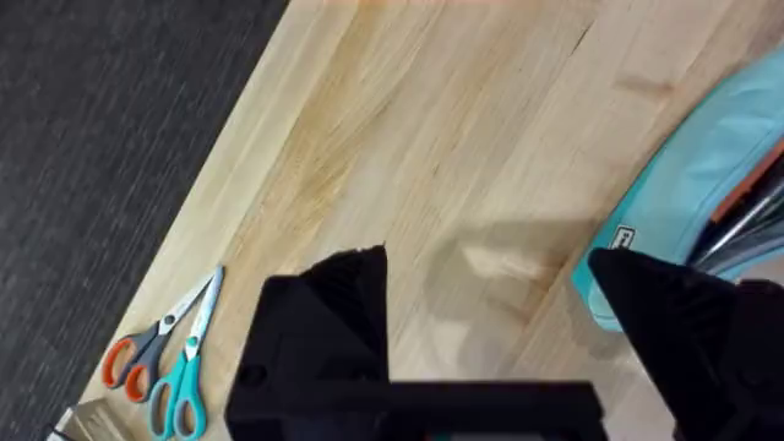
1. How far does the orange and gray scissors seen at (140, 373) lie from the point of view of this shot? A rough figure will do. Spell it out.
Fifty-three centimetres
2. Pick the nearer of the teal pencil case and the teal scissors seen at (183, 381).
The teal pencil case
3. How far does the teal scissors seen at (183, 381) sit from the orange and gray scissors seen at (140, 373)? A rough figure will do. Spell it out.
Seven centimetres
